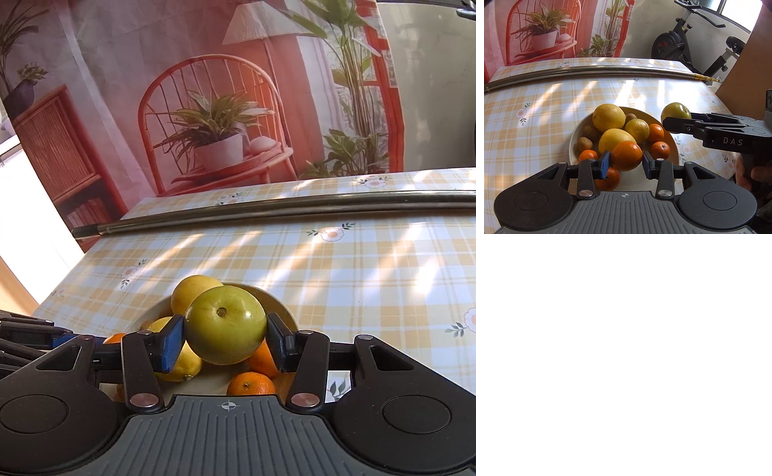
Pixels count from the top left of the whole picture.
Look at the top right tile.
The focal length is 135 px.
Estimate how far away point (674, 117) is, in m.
0.166
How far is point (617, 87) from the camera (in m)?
0.369
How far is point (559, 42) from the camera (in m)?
0.550
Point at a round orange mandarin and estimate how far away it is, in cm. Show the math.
Pixel: (626, 155)
Opposite edges: (614, 168), (637, 145)
Size in pixels = √((637 − 614)² + (168 − 145)²) = 33 px
True size ≈ 3.5 cm
Depth = focal length × true size ÷ size in pixels = 135 × 3.5 ÷ 33 = 14.3 cm
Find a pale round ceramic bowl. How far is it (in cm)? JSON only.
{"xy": [671, 142], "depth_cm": 25.3}
